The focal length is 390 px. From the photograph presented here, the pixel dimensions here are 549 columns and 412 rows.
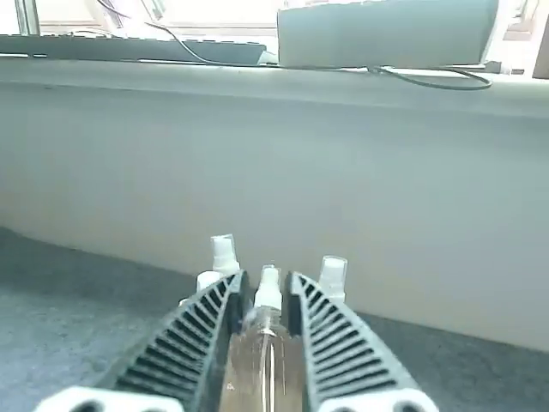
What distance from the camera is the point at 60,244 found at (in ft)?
1.966

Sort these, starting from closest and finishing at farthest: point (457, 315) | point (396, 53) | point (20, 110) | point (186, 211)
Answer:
point (396, 53) < point (457, 315) < point (186, 211) < point (20, 110)

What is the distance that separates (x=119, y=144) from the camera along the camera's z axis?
505 mm

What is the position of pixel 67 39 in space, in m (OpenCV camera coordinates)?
(-0.256, -0.198, 0.459)

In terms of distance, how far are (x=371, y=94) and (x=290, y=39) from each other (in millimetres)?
92

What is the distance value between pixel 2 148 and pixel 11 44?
0.174 metres

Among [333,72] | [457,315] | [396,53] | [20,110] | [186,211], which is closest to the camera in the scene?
[396,53]

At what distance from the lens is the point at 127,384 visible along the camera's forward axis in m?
0.080

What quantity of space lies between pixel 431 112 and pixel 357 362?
325 millimetres

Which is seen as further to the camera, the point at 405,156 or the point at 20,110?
the point at 20,110

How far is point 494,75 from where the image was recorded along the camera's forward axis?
12.83 inches

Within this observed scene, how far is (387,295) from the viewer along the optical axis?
44.2cm

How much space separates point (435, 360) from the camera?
38.7 cm

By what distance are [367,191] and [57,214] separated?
18.30 inches

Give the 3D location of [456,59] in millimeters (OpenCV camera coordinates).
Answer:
(135, -115, 304)

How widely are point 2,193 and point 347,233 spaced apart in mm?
554

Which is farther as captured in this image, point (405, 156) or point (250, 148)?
point (250, 148)

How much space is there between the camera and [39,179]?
1.895ft

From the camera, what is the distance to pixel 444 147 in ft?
1.221

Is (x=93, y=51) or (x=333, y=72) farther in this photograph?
(x=93, y=51)

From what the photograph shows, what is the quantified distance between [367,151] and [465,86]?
11.2 cm

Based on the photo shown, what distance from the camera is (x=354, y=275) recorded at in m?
0.449

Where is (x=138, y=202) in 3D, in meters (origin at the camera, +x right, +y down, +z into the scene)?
(-0.197, -0.006, 0.525)
